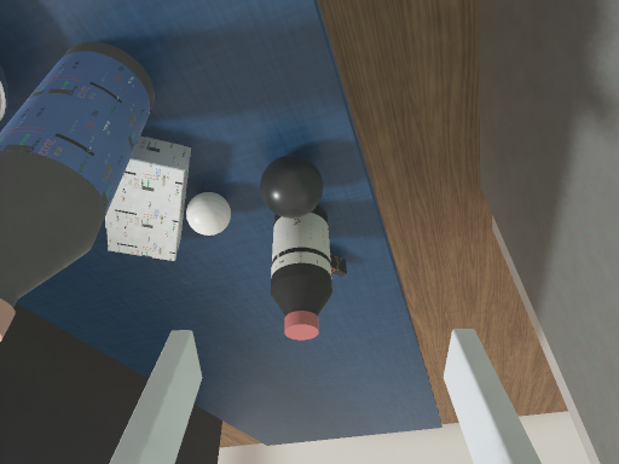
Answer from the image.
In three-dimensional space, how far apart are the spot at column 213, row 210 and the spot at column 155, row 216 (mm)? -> about 57 mm
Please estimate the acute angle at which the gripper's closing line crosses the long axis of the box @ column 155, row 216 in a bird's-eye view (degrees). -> about 71 degrees
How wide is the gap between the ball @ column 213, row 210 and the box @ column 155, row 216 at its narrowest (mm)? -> about 5 mm
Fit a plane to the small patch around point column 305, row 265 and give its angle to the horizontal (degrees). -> about 90 degrees
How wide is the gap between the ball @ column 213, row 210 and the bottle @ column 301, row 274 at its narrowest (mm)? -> about 47 mm
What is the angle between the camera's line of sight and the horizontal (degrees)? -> about 41 degrees
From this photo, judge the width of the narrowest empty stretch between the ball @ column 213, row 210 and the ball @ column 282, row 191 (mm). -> about 44 mm
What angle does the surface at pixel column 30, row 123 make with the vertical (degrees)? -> about 0 degrees
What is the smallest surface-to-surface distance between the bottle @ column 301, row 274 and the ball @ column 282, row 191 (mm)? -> about 18 mm
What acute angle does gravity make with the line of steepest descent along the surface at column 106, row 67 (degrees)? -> about 0 degrees
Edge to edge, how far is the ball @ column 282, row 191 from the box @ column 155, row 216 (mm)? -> about 65 mm
